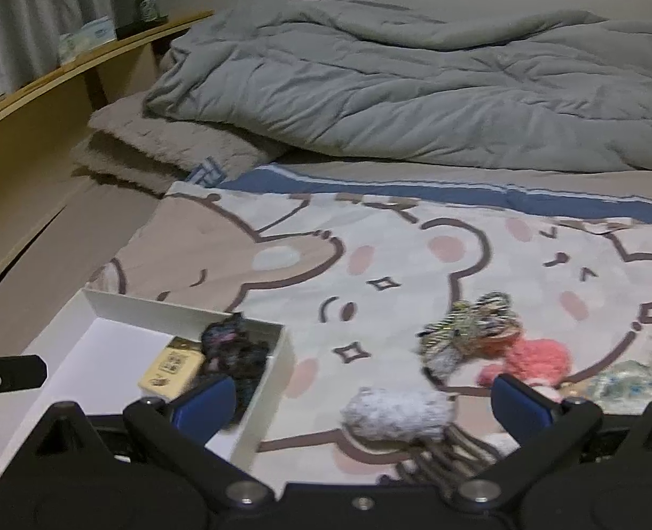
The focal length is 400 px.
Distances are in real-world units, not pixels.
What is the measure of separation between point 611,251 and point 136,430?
0.53m

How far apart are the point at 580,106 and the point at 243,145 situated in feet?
2.14

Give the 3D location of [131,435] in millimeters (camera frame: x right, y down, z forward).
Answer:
(-47, 39, 80)

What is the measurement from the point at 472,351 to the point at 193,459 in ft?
1.06

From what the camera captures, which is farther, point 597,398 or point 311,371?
point 311,371

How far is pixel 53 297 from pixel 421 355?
0.59m

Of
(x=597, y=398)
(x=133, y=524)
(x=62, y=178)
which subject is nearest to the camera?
(x=133, y=524)

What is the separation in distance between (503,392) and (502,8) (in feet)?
3.75

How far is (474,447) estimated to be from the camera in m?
0.25

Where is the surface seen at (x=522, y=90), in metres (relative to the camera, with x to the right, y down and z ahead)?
(0.369, -0.342, 0.647)

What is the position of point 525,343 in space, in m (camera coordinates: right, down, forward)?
(0.172, 0.068, 0.311)

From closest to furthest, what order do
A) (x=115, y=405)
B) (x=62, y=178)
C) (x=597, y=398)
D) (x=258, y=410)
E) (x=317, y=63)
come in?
(x=597, y=398) → (x=258, y=410) → (x=115, y=405) → (x=317, y=63) → (x=62, y=178)

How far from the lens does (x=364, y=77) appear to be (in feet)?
2.39

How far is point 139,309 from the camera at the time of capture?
17.42 inches

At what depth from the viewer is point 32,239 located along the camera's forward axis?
698 millimetres

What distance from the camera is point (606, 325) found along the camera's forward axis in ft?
1.12

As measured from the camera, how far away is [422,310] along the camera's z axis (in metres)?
0.41

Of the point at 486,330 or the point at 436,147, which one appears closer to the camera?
the point at 486,330

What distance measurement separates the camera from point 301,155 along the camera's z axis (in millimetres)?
807

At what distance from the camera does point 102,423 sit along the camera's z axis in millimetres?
81

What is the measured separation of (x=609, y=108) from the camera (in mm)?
557

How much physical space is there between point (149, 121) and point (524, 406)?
827 millimetres

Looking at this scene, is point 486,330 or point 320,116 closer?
point 486,330
